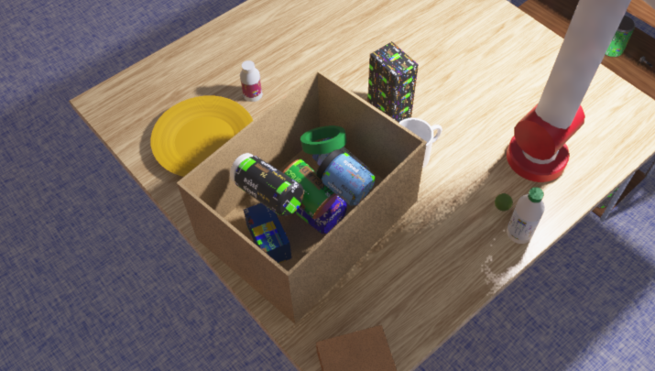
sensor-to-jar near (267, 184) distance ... 4.4 feet
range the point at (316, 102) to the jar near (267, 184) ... 1.0 feet
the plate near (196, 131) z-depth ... 5.5 feet
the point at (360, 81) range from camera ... 5.8 feet
